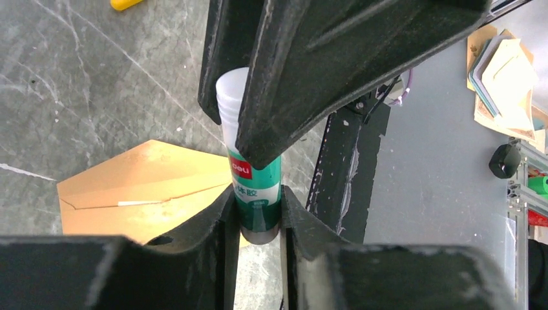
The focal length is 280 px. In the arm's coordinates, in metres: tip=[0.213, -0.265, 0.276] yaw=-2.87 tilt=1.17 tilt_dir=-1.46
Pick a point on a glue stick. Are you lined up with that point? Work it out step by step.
Glue stick: pixel (257, 190)
Where the gripper would land if lowered straight down: (201, 212)
Gap right in the picture ≈ -0.014 m, after correcting for the viewing angle (in raw pixels, the point is right of the landing spot)
Gap up in the picture ≈ -0.006 m, after correcting for the viewing angle (in raw pixels, the point is above the landing spot)
Picture right, in the arm's axes = (cos(yaw), sin(yaw)) = (cos(-2.87), sin(-2.87)) = (-0.963, -0.268)
Picture up, in the arm's axes = (-sin(yaw), cos(yaw)) = (0.268, -0.963)
Move = gap right × picture right + gap up × picture up = -0.014 × (-0.963, -0.268) + (-0.006) × (0.268, -0.963) = (0.012, 0.010) m
Goal = tip + move = (0.213, -0.265) + (0.012, 0.010) = (0.225, -0.255) m
Length of the move = √(0.012² + 0.010²) = 0.016 m
Lined up (within 0.02 m)? 0.016 < 0.02, so yes
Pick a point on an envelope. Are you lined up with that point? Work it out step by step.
Envelope: pixel (136, 195)
Where the gripper would land if lowered straight down: (201, 212)
Gap right in the picture ≈ -0.084 m
Gap up in the picture ≈ 0.018 m
Picture right, in the arm's axes = (cos(yaw), sin(yaw)) = (cos(-2.87), sin(-2.87)) = (-0.963, -0.268)
Picture up, in the arm's axes = (-sin(yaw), cos(yaw)) = (0.268, -0.963)
Move = gap right × picture right + gap up × picture up = -0.084 × (-0.963, -0.268) + 0.018 × (0.268, -0.963) = (0.086, 0.005) m
Goal = tip + move = (0.213, -0.265) + (0.086, 0.005) = (0.299, -0.260) m
Length of the move = √(0.086² + 0.005²) = 0.086 m
Lined up (within 0.02 m)? 0.086 ≥ 0.02, so no
